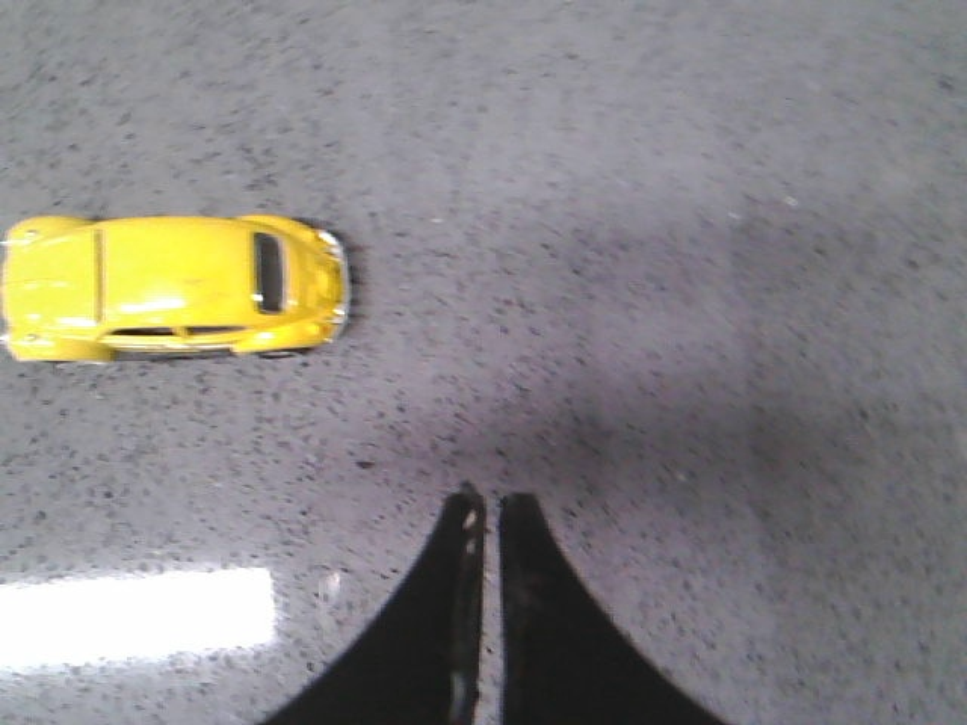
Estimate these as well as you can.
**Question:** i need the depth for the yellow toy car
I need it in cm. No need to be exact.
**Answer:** About 24 centimetres.

